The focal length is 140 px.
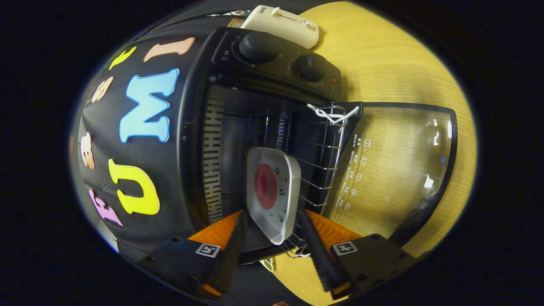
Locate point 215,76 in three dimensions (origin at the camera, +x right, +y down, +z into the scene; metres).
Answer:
(-0.049, -0.073, 0.085)

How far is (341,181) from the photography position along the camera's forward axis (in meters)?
0.172

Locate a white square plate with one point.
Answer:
(285, 168)

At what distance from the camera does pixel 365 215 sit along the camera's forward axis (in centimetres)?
13.5

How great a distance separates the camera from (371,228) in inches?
4.82

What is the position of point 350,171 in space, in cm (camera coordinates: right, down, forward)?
(9.9, 2.5, 16.1)

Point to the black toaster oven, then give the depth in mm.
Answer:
[238, 80], 94 mm

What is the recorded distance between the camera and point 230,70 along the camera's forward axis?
8.4 centimetres

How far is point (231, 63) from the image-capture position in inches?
3.15

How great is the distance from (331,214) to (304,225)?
0.087m

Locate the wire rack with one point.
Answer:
(318, 144)

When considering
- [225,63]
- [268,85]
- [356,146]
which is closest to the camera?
[225,63]

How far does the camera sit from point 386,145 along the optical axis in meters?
0.121

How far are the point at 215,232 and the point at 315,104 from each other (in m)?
0.177

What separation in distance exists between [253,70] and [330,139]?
0.111 m

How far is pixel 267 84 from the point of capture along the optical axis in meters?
0.106

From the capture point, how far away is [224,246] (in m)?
0.071

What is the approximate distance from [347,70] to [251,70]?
15.8 centimetres

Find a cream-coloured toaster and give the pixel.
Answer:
[282,23]

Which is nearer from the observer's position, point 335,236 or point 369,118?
point 335,236
